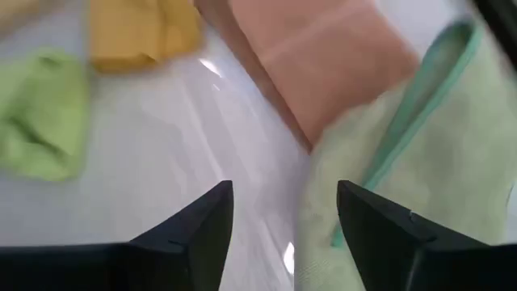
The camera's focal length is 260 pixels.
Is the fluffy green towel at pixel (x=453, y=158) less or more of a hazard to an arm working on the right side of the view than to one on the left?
more
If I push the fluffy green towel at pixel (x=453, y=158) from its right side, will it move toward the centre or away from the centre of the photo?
toward the centre
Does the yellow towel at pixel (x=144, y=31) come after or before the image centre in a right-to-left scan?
after
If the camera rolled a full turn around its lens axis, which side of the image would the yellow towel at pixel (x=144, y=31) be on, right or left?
left
